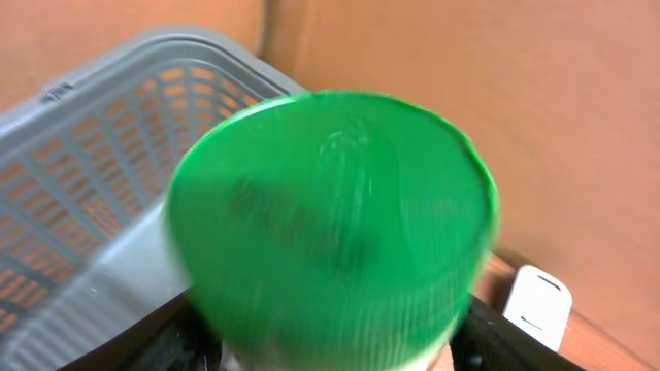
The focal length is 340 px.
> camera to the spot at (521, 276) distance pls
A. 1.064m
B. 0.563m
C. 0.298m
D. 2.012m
B
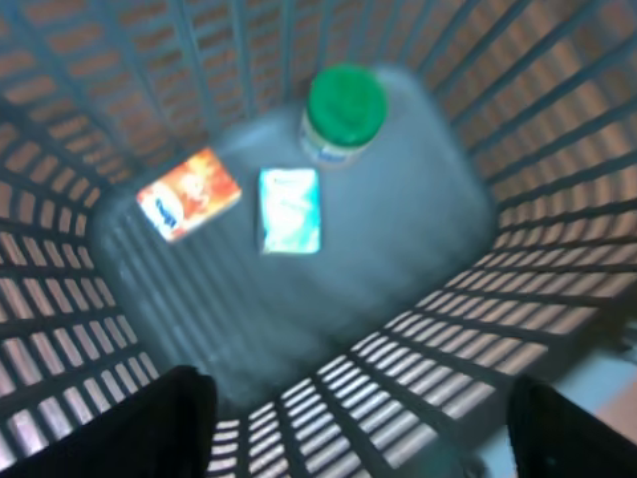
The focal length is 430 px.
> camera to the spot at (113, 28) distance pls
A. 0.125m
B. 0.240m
B
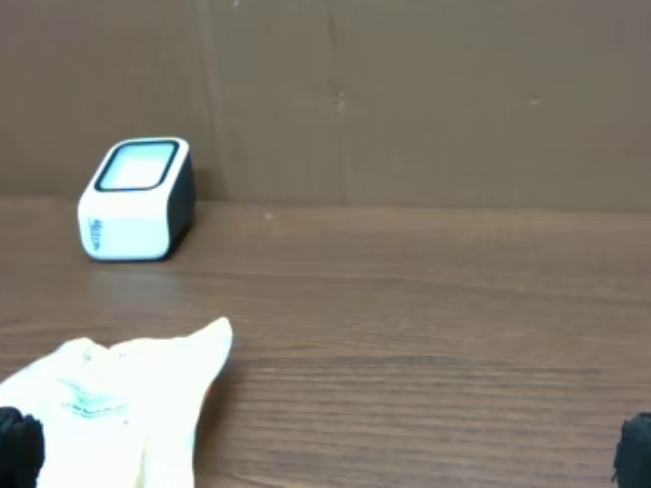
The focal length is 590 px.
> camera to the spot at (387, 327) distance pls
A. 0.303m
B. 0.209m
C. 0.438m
C
